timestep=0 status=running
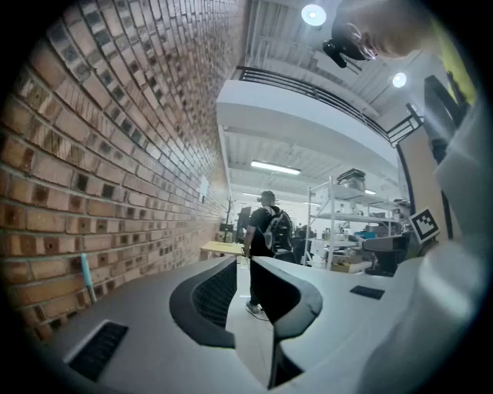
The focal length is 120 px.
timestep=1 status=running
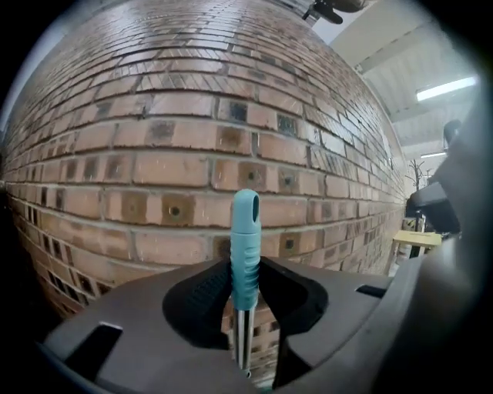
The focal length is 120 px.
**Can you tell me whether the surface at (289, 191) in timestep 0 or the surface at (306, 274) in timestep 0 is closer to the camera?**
The surface at (306, 274) in timestep 0 is closer.

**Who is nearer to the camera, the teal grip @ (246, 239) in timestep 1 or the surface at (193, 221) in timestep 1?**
The teal grip @ (246, 239) in timestep 1, by the look of it.

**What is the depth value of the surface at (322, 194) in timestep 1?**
It's roughly 0.8 feet from the lens.

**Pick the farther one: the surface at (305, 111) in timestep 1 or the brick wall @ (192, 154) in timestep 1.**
The surface at (305, 111) in timestep 1.

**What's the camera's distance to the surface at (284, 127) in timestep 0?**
Approximately 4.6 feet.

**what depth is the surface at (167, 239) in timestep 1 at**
It's about 0.5 feet away.

